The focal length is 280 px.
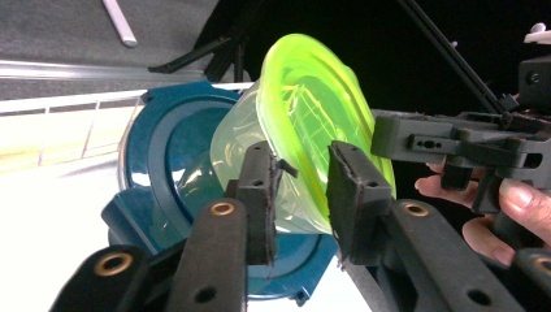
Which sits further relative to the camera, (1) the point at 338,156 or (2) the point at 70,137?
(2) the point at 70,137

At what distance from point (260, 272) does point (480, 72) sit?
1.097 m

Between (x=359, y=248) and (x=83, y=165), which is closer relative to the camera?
(x=359, y=248)

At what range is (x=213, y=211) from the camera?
71 millimetres

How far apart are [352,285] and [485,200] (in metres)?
0.470

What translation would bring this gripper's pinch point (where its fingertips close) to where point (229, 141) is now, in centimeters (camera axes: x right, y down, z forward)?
(-3.5, -1.6, 3.9)

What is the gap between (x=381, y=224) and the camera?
0.073m

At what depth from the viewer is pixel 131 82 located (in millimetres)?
1350

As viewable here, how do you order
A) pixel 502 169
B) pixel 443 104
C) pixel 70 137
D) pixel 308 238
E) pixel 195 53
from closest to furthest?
pixel 502 169 < pixel 308 238 < pixel 70 137 < pixel 443 104 < pixel 195 53

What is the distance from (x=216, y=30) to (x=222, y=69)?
0.705 feet

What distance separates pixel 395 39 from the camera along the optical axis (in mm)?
1059

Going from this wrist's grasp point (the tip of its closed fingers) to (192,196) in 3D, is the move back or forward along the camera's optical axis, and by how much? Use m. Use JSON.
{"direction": "forward", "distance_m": 0.034}

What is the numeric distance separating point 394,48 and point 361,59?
129mm

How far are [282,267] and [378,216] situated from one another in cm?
9.9

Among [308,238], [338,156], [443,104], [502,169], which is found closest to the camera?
[338,156]

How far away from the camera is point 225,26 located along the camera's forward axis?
1424 millimetres

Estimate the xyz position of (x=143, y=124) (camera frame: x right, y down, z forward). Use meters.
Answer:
(-0.072, -0.018, 0.153)

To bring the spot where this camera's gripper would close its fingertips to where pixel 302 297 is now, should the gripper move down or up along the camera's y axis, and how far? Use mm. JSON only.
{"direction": "down", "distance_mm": 73}

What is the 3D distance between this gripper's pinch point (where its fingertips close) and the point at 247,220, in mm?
42

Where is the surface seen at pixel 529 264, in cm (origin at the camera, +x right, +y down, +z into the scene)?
(4.9, 2.1, 5.4)

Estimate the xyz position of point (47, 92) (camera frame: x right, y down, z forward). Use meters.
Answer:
(-0.906, -0.252, 1.110)

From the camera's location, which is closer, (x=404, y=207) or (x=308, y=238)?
(x=404, y=207)

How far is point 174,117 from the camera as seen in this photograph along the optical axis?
0.170 meters

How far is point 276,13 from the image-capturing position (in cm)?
135.5

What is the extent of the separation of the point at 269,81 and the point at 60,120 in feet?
1.340

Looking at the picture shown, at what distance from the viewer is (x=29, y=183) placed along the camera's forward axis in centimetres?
16.6

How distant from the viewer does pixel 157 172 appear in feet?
0.467
